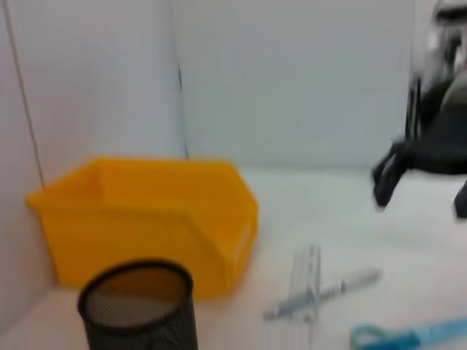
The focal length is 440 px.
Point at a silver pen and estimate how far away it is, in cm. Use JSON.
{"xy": [359, 280], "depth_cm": 47.9}
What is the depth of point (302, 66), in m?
0.767
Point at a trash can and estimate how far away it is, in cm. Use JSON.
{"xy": [136, 306], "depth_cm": 36.8}
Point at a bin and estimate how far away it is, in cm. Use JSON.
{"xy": [115, 211], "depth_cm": 44.0}
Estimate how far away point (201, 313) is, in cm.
45.6
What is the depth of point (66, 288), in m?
0.513
